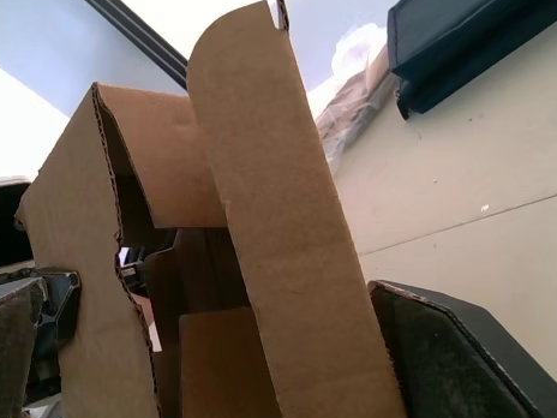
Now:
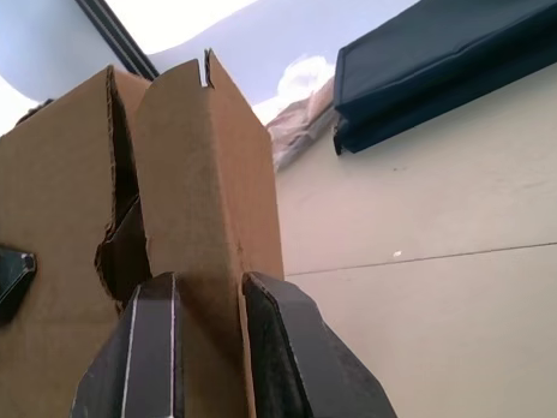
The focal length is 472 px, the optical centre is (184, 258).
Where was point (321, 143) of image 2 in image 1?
[385, 111]
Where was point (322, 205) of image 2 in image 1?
[395, 175]
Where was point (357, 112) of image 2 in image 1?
[417, 70]
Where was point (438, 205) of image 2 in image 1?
[526, 147]
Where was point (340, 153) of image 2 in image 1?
[407, 116]
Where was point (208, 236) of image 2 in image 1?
moved
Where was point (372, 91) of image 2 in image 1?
[430, 44]
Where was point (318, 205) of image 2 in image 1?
[391, 176]
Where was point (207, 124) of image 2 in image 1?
moved
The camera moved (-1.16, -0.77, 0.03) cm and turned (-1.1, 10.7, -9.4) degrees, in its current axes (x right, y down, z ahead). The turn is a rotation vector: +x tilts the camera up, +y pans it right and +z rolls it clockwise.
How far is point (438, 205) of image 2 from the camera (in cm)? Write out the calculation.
Match in image 1: (526, 147)
Lens distortion: too large to triangulate
Depth by eye ≈ 33.4 cm
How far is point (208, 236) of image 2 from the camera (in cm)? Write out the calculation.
Match in image 1: it moved, so can't triangulate
Depth by eye ≈ 9.7 cm
